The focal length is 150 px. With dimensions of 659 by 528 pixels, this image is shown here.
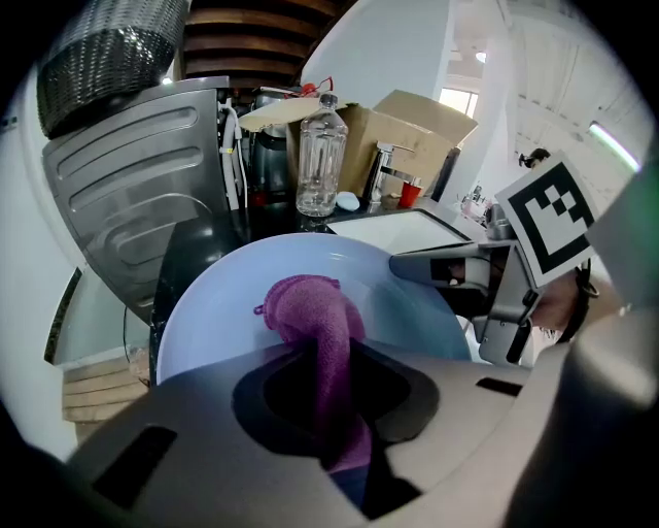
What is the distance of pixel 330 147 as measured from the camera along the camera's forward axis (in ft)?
0.755

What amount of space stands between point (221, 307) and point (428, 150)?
0.725 meters

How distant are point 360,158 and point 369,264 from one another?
0.346 meters

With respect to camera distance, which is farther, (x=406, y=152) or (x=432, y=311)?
(x=406, y=152)

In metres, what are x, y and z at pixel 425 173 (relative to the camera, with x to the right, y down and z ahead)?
(0.393, -0.381, 0.536)

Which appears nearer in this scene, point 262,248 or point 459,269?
point 459,269

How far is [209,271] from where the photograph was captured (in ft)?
0.405

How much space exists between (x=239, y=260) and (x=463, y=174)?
6.166 feet

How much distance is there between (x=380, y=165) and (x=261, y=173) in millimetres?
1096

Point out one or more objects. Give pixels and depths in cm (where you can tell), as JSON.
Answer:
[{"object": "plate", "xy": [207, 298], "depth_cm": 11.9}, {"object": "cloth", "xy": [314, 320]}]

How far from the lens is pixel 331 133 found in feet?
0.703

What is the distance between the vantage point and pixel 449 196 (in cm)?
130.4

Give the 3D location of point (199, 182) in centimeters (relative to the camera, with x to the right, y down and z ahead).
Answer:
(-32.8, -20.7, 29.1)

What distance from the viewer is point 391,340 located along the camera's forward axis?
0.151 metres

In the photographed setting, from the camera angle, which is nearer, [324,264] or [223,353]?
[223,353]

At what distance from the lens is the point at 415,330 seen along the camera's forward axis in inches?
5.80

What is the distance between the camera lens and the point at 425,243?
35.1 centimetres

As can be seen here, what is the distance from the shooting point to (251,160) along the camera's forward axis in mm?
1080
